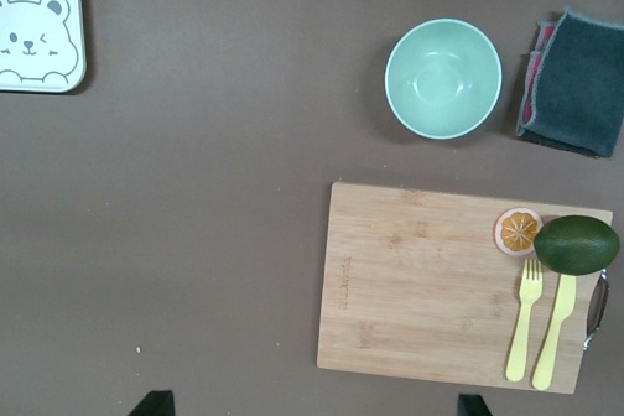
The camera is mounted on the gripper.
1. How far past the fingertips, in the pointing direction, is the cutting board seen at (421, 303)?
415 millimetres more.
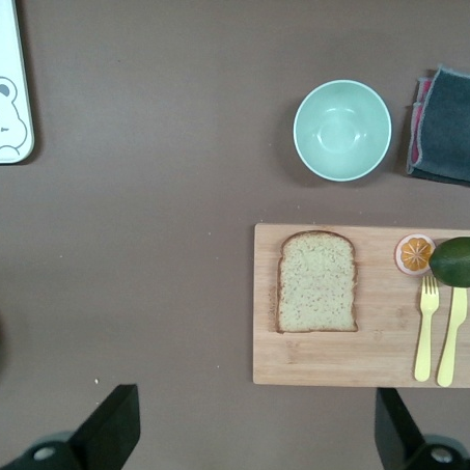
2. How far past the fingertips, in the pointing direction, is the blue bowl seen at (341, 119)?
383 millimetres more.
